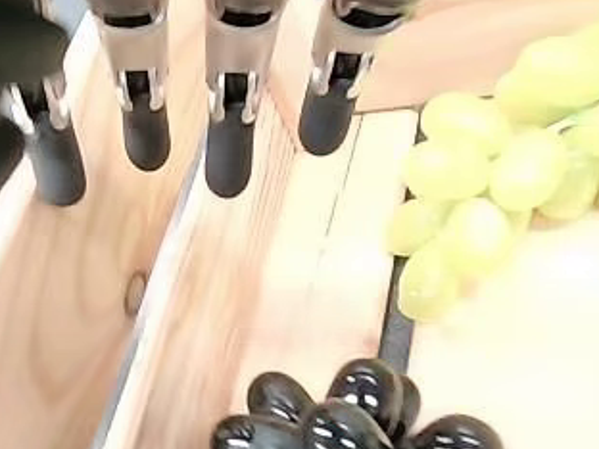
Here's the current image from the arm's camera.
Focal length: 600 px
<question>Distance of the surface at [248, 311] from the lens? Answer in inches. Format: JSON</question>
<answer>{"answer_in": 10.2}</answer>
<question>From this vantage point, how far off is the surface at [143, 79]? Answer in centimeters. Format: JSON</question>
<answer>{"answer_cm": 15.1}</answer>
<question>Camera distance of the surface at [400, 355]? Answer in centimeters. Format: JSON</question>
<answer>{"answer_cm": 24.8}</answer>
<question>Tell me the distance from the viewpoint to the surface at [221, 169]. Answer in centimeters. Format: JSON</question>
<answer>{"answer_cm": 17.3}</answer>
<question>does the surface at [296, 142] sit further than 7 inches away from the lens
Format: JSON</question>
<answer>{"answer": true}</answer>
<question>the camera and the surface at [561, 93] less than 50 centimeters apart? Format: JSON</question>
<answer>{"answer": true}</answer>
